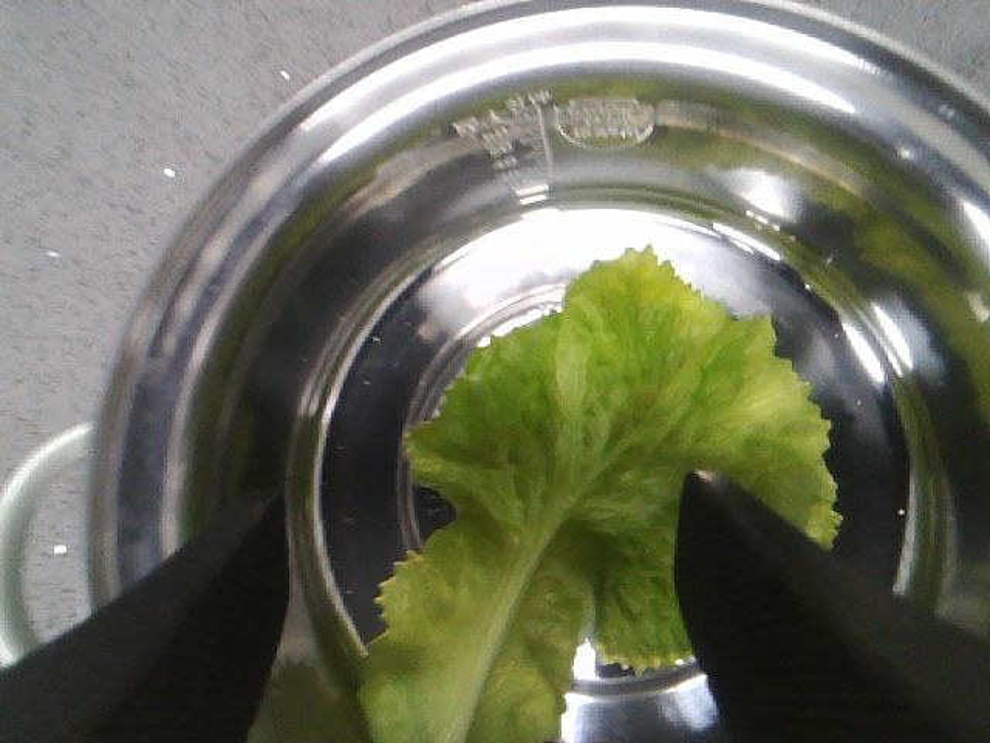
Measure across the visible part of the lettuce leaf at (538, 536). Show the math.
Physical size ≈ 15.6 cm
Opposite edges: (365, 664), (778, 359)
Size in the image = √((778 - 365)² + (664 - 359)²) = 513 px
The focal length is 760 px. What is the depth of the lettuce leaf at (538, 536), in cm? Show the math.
Depth = focal length × physical size / size in the image = 760 × 15.6 / 513 = 23.1 cm
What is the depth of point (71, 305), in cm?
35.9
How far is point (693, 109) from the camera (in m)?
0.21
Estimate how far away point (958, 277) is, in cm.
17.0
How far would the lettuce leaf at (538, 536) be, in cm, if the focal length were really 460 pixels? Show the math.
Depth = focal length × physical size / size in the image = 460 × 15.6 / 513 = 14.0 cm
